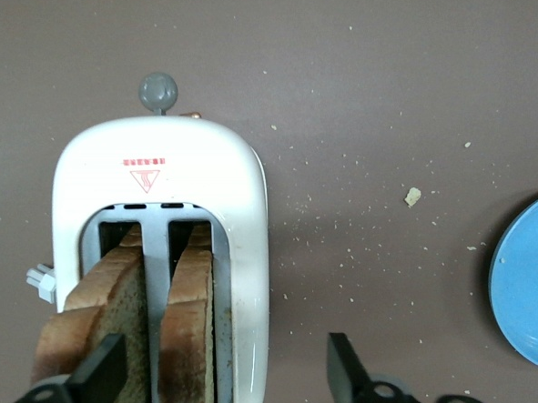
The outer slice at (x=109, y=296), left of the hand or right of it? I'm going with left.
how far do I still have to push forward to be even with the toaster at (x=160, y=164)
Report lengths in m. Something like 0.042 m.
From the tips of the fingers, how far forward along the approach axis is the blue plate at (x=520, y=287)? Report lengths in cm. The blue plate at (x=520, y=287): 19.6 cm.
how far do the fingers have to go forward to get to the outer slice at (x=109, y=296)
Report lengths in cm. Still 0.8 cm.
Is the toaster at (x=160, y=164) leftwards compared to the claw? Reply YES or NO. YES
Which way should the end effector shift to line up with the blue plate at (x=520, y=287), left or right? Right!
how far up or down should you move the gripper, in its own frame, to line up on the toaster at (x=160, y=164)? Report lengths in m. It's 0.084 m up.
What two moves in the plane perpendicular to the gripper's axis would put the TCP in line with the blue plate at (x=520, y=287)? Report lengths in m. Move 0.290 m right and 0.036 m down.
